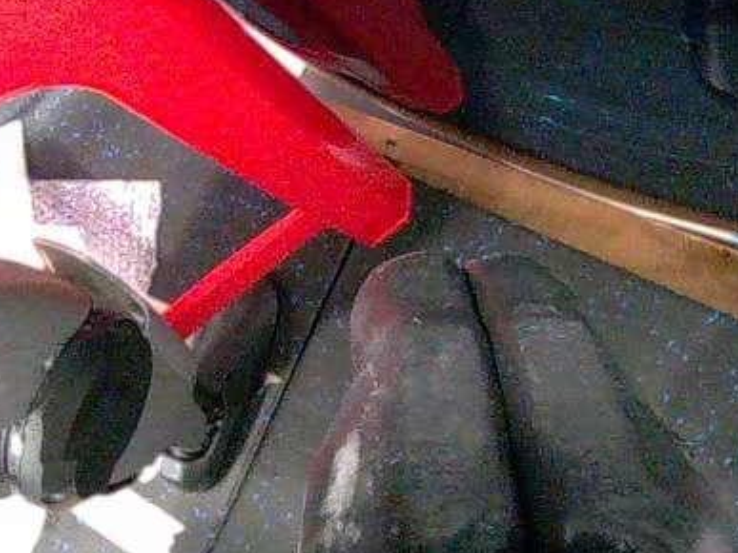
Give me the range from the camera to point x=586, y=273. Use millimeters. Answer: 626
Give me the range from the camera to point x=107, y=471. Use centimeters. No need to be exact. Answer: 34
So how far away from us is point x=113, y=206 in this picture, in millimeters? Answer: 686
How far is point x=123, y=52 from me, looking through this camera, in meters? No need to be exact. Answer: 0.29
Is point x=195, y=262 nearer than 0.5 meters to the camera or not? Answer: nope
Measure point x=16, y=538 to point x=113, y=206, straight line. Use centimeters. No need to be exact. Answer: 30
